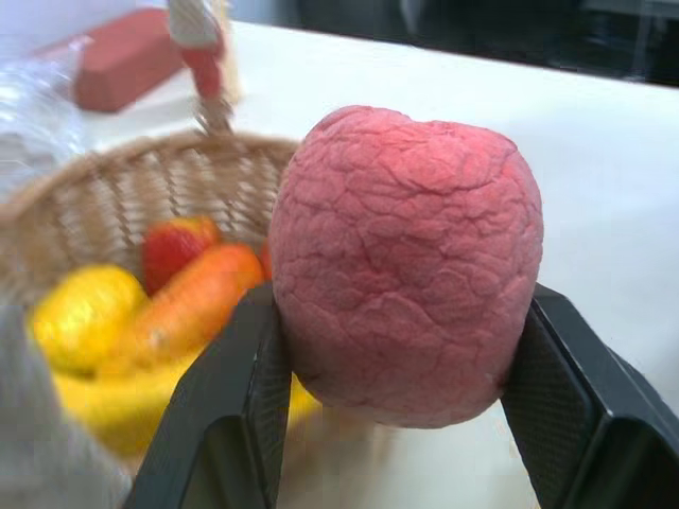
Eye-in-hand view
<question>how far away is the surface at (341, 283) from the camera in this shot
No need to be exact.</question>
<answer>3 inches</answer>
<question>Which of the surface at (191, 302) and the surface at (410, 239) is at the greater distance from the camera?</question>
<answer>The surface at (191, 302)</answer>
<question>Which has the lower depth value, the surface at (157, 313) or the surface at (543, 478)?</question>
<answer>The surface at (543, 478)</answer>
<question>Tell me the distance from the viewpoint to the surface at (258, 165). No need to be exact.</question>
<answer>10 inches</answer>
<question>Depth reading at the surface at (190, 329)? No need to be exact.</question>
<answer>8 inches</answer>
